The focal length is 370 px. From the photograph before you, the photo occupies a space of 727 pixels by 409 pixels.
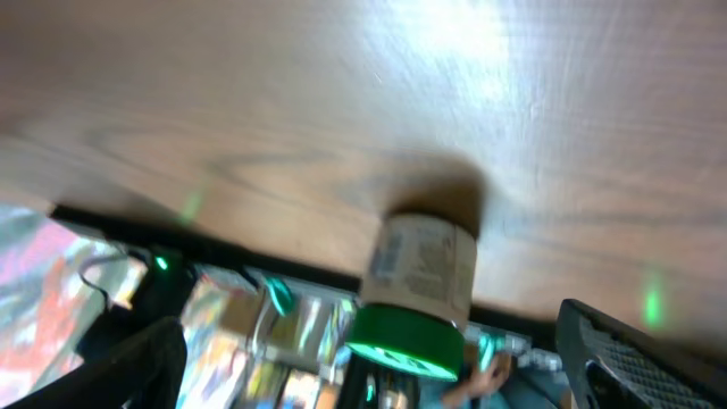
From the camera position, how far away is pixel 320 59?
0.145 meters

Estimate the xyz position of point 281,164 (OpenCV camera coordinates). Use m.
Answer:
(-0.049, -0.024, 0.227)

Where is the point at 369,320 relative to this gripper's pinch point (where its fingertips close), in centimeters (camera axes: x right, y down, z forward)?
(0.5, 2.8, 10.2)

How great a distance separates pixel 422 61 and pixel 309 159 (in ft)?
0.326

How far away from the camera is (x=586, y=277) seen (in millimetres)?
241

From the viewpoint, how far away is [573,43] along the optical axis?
111mm

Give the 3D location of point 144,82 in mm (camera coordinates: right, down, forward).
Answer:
(-114, -64, 193)

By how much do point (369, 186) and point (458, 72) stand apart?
100mm

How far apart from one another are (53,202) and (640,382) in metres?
0.630

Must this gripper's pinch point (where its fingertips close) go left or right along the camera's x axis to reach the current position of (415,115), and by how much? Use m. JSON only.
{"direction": "right", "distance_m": 0.024}

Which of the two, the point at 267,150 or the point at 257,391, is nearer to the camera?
the point at 267,150

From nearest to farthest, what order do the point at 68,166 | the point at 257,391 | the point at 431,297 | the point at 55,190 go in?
1. the point at 431,297
2. the point at 68,166
3. the point at 55,190
4. the point at 257,391

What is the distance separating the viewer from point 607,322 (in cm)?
7.7

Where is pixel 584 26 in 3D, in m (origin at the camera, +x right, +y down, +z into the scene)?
(0.065, -0.051, 0.106)

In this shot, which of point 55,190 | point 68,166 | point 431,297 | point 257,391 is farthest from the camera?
point 257,391

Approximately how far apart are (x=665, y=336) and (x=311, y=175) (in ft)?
0.992

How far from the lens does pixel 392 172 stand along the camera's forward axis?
200mm

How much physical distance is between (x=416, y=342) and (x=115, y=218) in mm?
446

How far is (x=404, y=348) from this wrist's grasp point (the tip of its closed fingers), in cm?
9.9

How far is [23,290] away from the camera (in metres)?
0.775

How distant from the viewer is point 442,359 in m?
0.186

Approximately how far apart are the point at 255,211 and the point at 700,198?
10.94 inches

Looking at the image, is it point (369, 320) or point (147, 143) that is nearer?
point (369, 320)

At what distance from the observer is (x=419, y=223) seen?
0.712 ft

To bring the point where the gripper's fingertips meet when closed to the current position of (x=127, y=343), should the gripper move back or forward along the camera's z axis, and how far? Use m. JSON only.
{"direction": "back", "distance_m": 0.020}

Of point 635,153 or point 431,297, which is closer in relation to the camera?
point 635,153

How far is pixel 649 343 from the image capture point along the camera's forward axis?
2.69 inches
